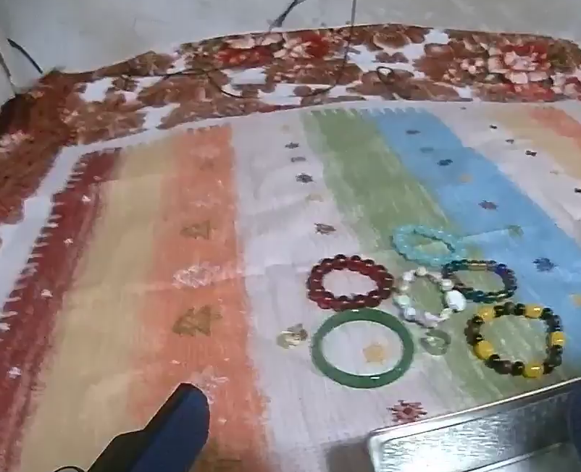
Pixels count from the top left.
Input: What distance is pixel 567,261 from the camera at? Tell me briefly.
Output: Roughly 37.5 cm.
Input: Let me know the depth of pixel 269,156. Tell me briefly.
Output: Maybe 62.1 cm.
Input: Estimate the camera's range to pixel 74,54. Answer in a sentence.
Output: It's about 105.9 cm away.
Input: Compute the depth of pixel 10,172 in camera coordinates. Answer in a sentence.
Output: It's 66.2 cm away.
